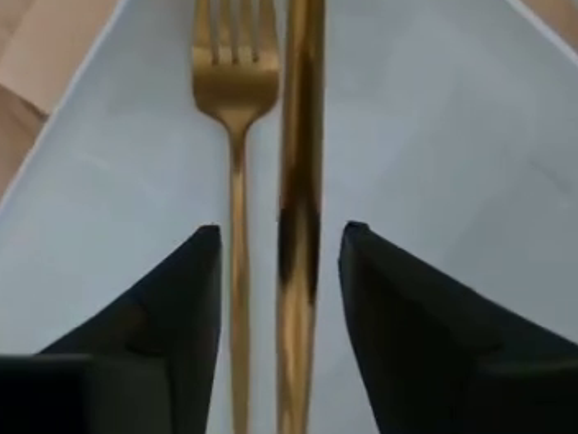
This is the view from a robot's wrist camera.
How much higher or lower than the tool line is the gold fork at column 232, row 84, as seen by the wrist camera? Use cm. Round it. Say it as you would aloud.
up: two centimetres
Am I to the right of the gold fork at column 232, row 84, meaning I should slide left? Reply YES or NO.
YES
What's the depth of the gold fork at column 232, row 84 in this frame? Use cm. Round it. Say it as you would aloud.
fourteen centimetres
